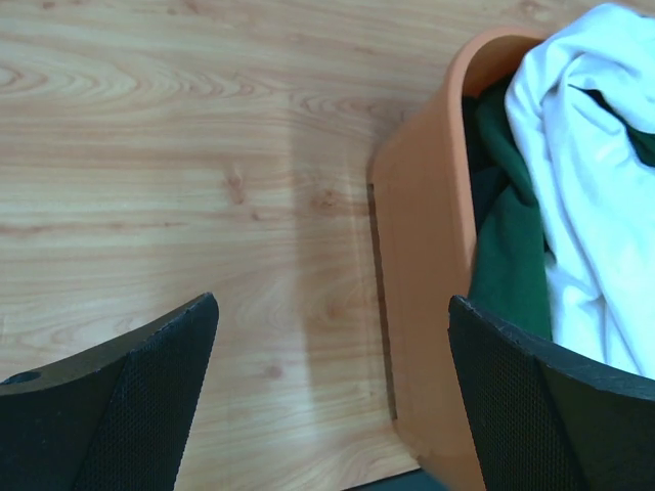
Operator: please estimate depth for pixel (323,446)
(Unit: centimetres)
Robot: About 36.3 centimetres from the camera.
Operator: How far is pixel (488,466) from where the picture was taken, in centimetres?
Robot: Looks like 10.8 centimetres.
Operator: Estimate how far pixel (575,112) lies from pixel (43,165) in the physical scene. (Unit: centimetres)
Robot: They're about 39.9 centimetres apart.
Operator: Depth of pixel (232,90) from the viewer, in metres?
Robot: Maybe 0.376 metres.
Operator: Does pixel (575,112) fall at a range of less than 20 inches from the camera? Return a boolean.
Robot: True
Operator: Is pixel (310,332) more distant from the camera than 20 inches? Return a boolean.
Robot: False
